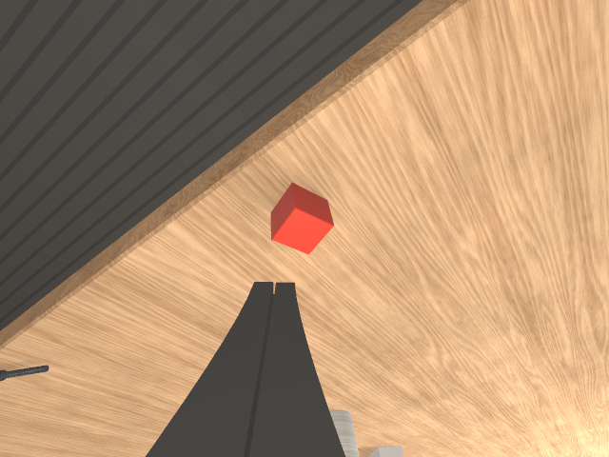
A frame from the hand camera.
If I drew a straight line from the block at [301, 219] to the bolt at [23, 371], how long would it be in cm? Use a full sentence.
Answer: The real-world distance between the block at [301, 219] and the bolt at [23, 371] is approximately 25.4 cm.
Depth reading at the block at [301, 219] in cm? Tell me briefly.
Answer: The depth of the block at [301, 219] is 14.6 cm.
Please compare the bolt at [23, 371] and the point at [200, 230] and say which is nearer to the camera. Use a full sentence.
Answer: Of the bolt at [23, 371] and the point at [200, 230], the camera is closer to the point at [200, 230].
Please give distance of the point at [250, 229] from the point at [556, 84]. [cm] Use a full sentence.
Answer: A string stretched from the point at [250, 229] to the point at [556, 84] would measure 15.9 cm.
What depth does the camera see the point at [466, 275] at in cm? Tell me briefly.
Answer: The depth of the point at [466, 275] is 22.0 cm.
Of the point at [556, 84] and the point at [277, 82], is the latter farther from the camera? Write 1 for yes and 0 for no.
Answer: 1
Depth ordering question: the point at [226, 176] in front of the point at [70, 361] relative to the camera? Write 1 for yes and 0 for no.
Answer: 1
What depth does the camera see the point at [250, 229] at in cm? Use a full sentence.
Answer: The image puts the point at [250, 229] at a depth of 17.5 cm.
